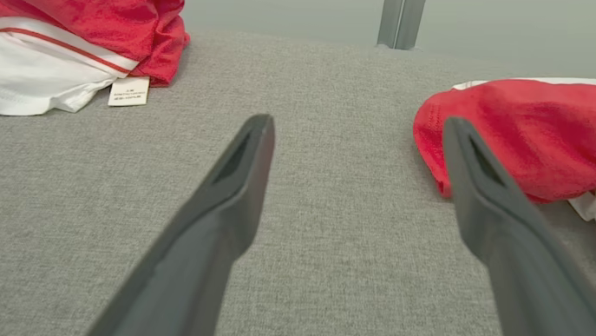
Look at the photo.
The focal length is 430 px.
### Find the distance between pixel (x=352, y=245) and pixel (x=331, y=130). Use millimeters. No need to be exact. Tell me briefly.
Around 101 mm, point to point.

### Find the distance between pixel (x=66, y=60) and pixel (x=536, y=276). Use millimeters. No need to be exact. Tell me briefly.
Around 352 mm, point to point.

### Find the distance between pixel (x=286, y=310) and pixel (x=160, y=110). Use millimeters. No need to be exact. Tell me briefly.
Around 183 mm, point to point.

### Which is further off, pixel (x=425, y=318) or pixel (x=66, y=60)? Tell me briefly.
I think pixel (x=66, y=60).

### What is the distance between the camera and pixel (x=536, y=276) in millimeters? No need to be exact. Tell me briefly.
Roughly 65 mm.

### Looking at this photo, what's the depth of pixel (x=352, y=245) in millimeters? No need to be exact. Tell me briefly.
Roughly 238 mm.

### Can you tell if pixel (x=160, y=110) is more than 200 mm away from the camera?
yes

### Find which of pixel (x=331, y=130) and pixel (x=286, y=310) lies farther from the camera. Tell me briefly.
Pixel (x=331, y=130), I'd say.

